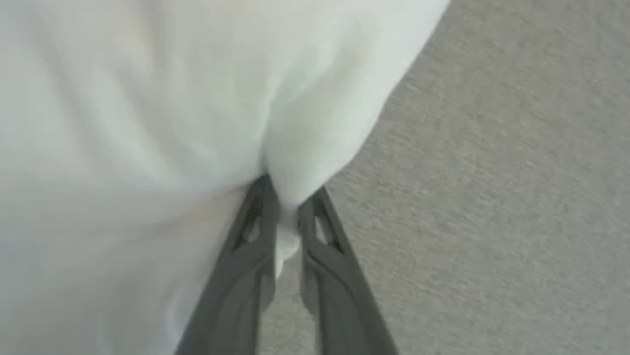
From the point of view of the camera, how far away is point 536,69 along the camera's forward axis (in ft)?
0.549

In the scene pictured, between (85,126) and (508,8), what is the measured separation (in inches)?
6.12

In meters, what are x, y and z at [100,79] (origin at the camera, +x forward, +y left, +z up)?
(0.101, 0.056, 0.026)

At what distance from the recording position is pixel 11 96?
100 millimetres

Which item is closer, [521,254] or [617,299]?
[521,254]

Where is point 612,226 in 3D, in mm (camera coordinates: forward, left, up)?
(191, -128, -21)

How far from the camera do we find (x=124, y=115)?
0.334 ft

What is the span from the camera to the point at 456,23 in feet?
0.502

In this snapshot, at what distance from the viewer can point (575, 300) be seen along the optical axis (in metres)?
0.188

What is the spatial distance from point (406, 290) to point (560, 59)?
4.34 inches

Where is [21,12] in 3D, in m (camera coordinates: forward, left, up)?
(0.097, 0.077, 0.043)

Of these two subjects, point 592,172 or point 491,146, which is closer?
point 491,146

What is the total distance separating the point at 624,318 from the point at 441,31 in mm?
156

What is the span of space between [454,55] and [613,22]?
0.275 ft

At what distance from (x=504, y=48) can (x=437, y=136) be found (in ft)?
0.146

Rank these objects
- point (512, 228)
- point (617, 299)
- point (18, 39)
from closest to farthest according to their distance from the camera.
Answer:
point (18, 39) → point (512, 228) → point (617, 299)

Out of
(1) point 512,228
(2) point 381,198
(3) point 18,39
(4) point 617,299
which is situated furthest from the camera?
(4) point 617,299

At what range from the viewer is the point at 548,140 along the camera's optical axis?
172 mm

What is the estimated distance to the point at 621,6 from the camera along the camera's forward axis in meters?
0.183

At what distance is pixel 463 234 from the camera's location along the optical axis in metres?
0.161

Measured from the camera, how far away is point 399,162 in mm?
149

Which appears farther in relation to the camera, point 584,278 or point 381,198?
point 584,278
